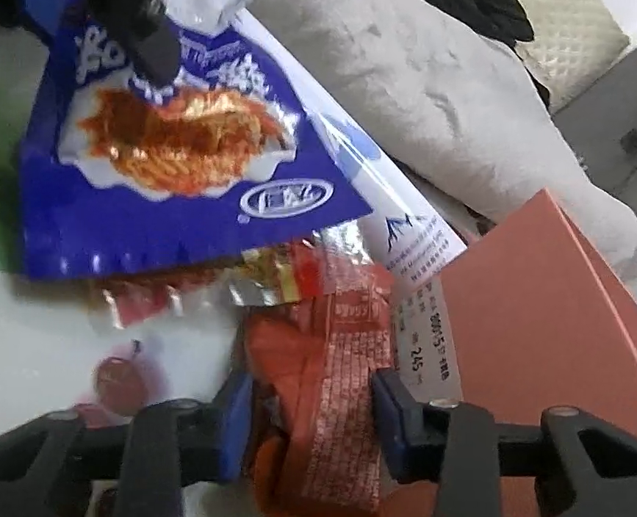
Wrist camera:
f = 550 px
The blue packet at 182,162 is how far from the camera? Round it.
Estimated at 8 in.
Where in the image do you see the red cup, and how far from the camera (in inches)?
I don't see a red cup.
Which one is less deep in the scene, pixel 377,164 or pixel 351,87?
Pixel 377,164 is in front.
